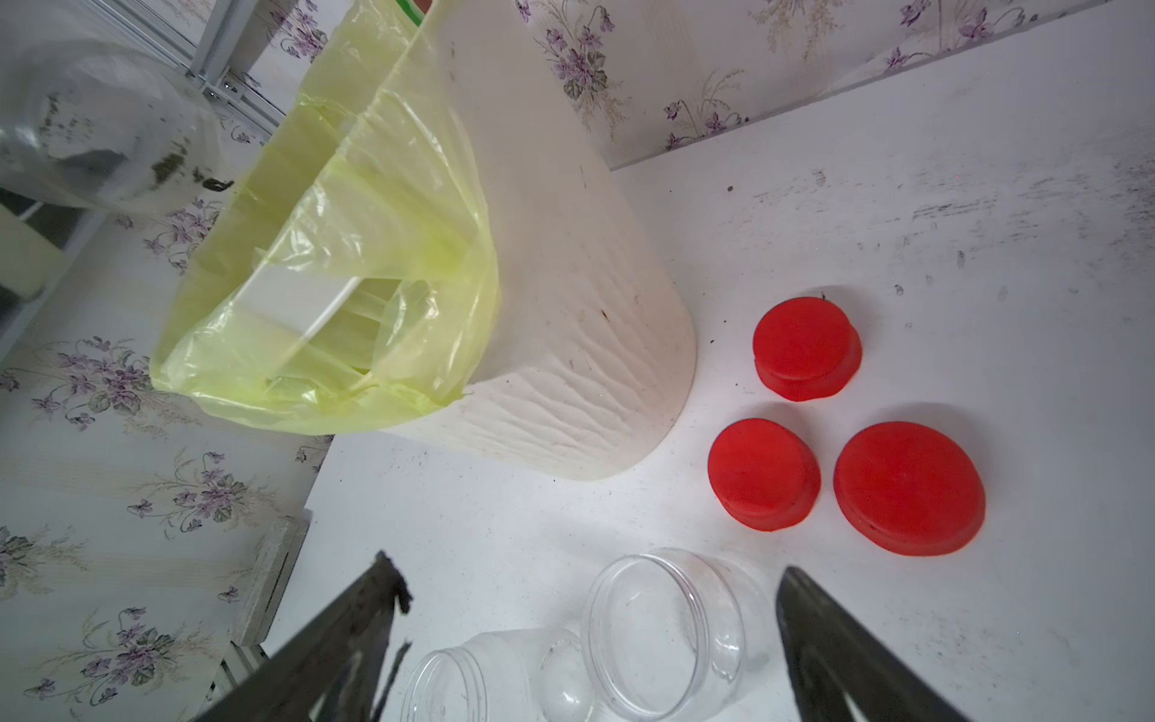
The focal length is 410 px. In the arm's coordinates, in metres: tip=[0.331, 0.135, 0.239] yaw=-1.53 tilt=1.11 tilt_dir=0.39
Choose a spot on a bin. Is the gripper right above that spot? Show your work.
Bin: at (562, 312)
Where the gripper would land: (787, 609)
Error right in the picture ≈ -0.048 m
Error up in the picture ≈ 0.125 m
Picture right, in the arm's axes = (cos(yaw), sin(yaw)) = (cos(-1.53), sin(-1.53)) = (0.041, -0.999)
Picture up, in the arm's axes = (-sin(yaw), cos(yaw)) = (0.999, 0.041)
Move = error right × picture right + error up × picture up = -0.048 × (0.041, -0.999) + 0.125 × (0.999, 0.041) = (0.123, 0.053) m
Goal = tip + move = (0.331, 0.135) + (0.123, 0.053) = (0.454, 0.188) m
Length of the move = √(0.123² + 0.053²) = 0.134 m
Lined up (within 0.02 m)? 0.134 ≥ 0.02, so no
